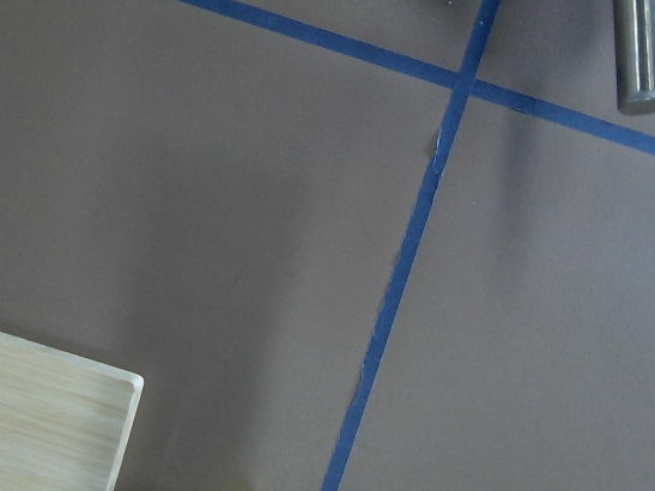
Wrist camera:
Q: Find the depth of the surface at (x=152, y=42). Use millimeters. Use a full sentence.
A: Relative to the camera, the surface at (x=152, y=42) sits at a depth of 330 millimeters.
Q: What's the range from the camera to the surface at (x=343, y=283) in millimeters? Use a full sentence.
A: From where the picture was taken, the surface at (x=343, y=283) is about 334 millimeters away.
Q: Depth to the surface at (x=304, y=490), please. Use millimeters. Use a full sentence.
A: The z-distance from the camera to the surface at (x=304, y=490) is 340 millimeters.
Q: From the camera's point of view, is the surface at (x=79, y=114) more than 750 millimeters away? True or false?
A: False.
Q: Where along the depth axis is the surface at (x=601, y=430), counting from the camera in millimeters? Use a full sentence.
A: The z-distance from the camera to the surface at (x=601, y=430) is 336 millimeters.
Q: From where this photo was taken, how far away is the surface at (x=572, y=226) in millimeters? Use a full sentence.
A: The scene depth at the surface at (x=572, y=226) is 331 millimeters.
